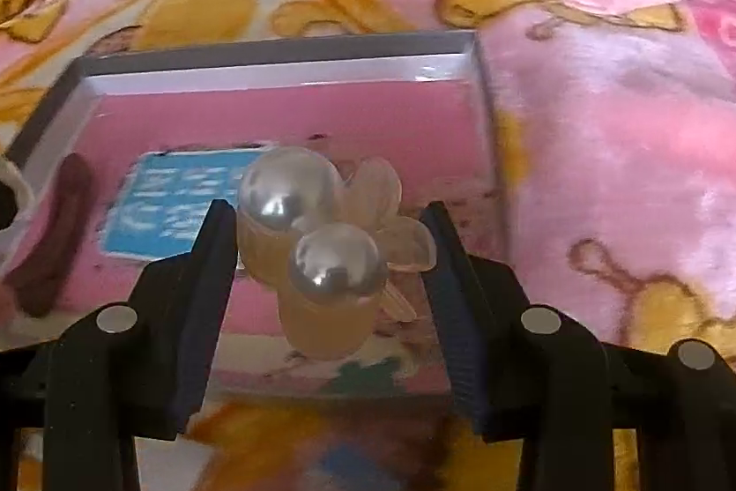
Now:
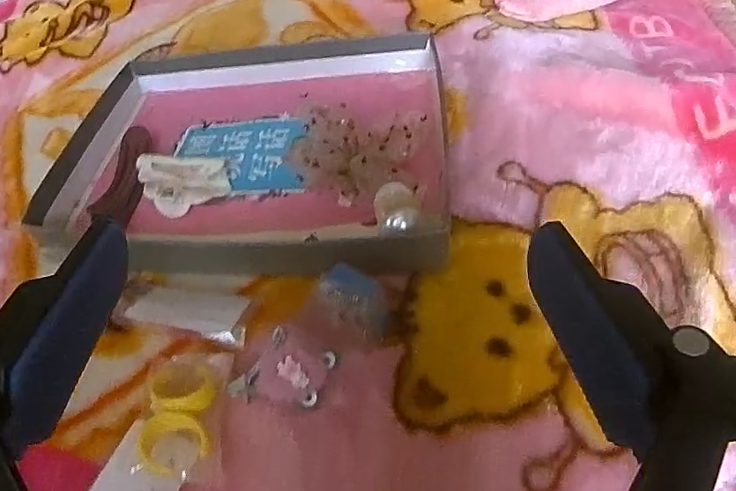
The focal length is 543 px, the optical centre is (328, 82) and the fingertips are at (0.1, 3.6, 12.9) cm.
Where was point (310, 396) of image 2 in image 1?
out of view
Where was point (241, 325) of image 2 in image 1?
[202, 485]
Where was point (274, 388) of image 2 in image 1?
out of view
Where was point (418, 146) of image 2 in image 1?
[458, 205]
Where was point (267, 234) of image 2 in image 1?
[239, 340]
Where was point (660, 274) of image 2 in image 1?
out of view
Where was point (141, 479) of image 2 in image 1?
out of view
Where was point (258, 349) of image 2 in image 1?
out of view
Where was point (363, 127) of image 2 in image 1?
[380, 170]
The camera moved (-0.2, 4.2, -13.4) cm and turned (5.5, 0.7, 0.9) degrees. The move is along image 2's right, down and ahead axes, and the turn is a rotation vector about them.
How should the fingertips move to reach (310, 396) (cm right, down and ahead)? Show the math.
Match in image 1: out of view, so can't triangulate
Depth ≈ 25.0 cm
Right of the camera ≈ -0.9 cm
Down from the camera ≈ 16.5 cm
Offset = (right, down, depth) - fingertips = (-0.9, 16.5, 25.0) - (0.1, 3.6, 12.9) = (-1.0, 12.9, 12.1) cm
Between the fingers? no
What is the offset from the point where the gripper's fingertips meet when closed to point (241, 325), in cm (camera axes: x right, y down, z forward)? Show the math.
Match in image 1: (202, 485)
Lens distortion: too large to triangulate
Depth ≈ 28.6 cm
Right of the camera ≈ -4.9 cm
Down from the camera ≈ 13.9 cm
Offset = (right, down, depth) - fingertips = (-4.9, 13.9, 28.6) - (0.1, 3.6, 12.9) = (-5.0, 10.3, 15.7) cm
Between the fingers? no
